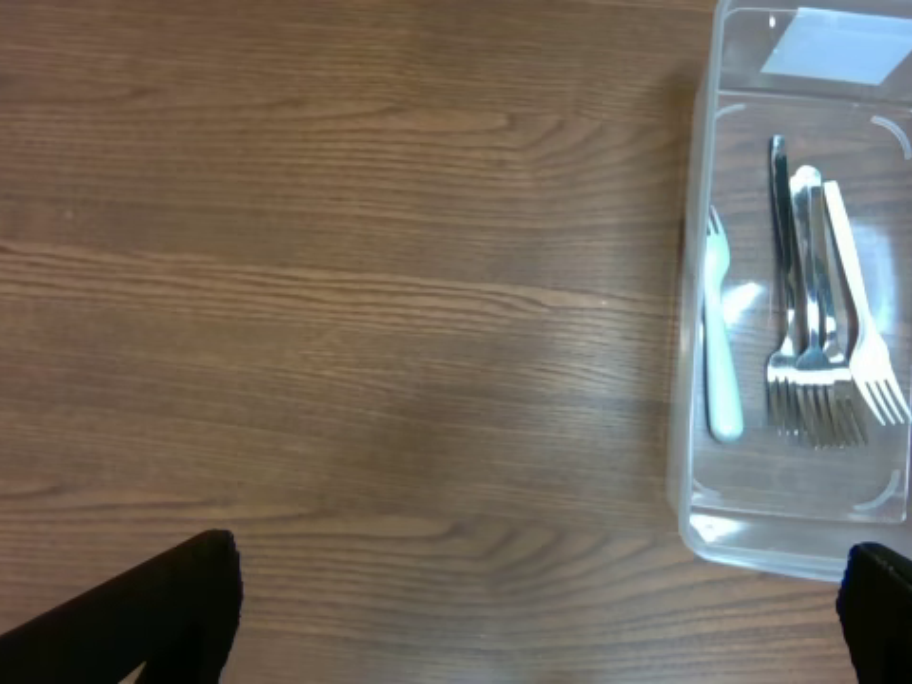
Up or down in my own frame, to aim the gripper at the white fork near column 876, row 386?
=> Shift down.
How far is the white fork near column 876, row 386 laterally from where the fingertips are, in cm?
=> My estimate is 22.0 cm to the right.
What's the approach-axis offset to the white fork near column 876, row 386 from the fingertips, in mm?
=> Something like 283 mm.
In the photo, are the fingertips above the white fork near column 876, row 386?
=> No.
